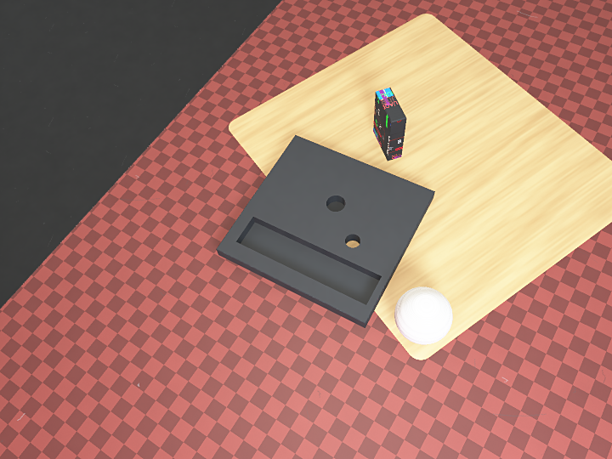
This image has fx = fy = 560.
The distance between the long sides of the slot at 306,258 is 2.8 cm.
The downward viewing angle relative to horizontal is 61°.
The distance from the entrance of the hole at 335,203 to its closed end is 1.0 cm.
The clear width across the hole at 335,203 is 1.7 cm.
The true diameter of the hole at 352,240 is 1.3 cm.
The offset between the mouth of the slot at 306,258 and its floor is 1.0 cm.
